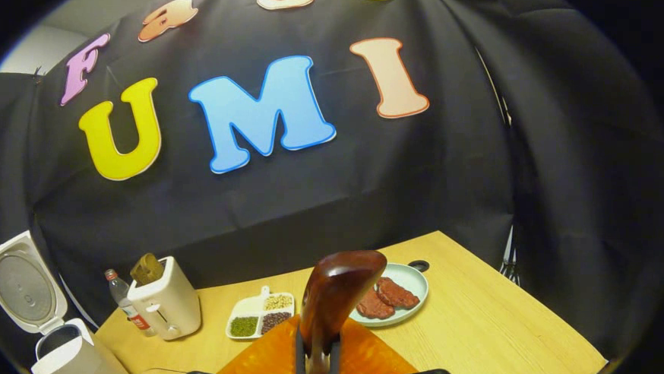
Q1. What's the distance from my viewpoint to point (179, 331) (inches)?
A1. 15.3

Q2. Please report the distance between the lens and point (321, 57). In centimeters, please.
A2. 59.1

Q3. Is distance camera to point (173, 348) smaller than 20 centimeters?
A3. no

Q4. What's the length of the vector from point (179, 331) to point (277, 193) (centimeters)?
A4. 47.2

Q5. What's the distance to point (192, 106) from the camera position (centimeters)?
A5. 55.6

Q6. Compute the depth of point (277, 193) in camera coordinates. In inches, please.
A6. 24.4

